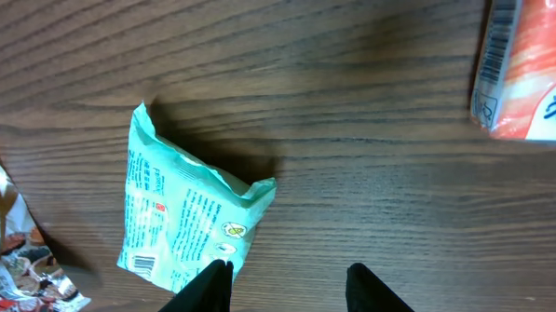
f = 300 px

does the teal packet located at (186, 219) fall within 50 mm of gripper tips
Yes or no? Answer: No.
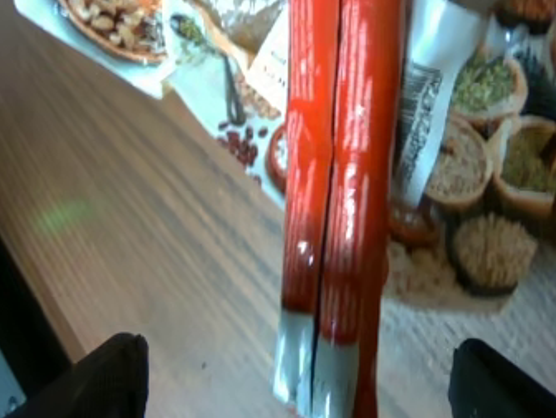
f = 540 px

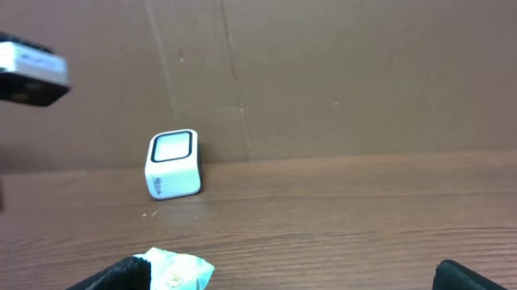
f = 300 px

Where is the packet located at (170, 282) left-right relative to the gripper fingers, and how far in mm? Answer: The lateral move that lines the hand up with the packet located at (170, 282) is 81 mm left.
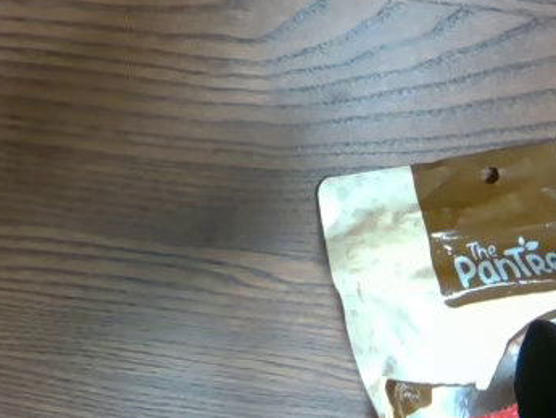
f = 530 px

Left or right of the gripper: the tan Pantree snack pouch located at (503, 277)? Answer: In this image, the tan Pantree snack pouch located at (503, 277) sits on the gripper's right.
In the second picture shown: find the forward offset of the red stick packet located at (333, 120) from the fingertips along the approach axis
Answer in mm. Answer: Depth-wise, along the approach, the red stick packet located at (333, 120) lies in front of the fingers by 11 mm.
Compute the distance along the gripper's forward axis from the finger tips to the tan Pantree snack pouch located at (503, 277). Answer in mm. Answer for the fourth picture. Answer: The approach depth from the fingertips to the tan Pantree snack pouch located at (503, 277) is about 133 mm.
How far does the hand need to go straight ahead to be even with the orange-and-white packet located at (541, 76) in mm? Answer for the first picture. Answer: The approach depth from the fingertips to the orange-and-white packet located at (541, 76) is about 26 mm.
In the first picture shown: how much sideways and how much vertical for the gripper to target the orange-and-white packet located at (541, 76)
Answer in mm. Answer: In its own frame, the gripper should go toward the orange-and-white packet located at (541, 76) by 79 mm right and 58 mm up.
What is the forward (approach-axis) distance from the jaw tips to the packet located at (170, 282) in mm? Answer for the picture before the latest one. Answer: Along the gripper's pointing direction, the packet located at (170, 282) lies ahead of the fingertips by 75 mm.
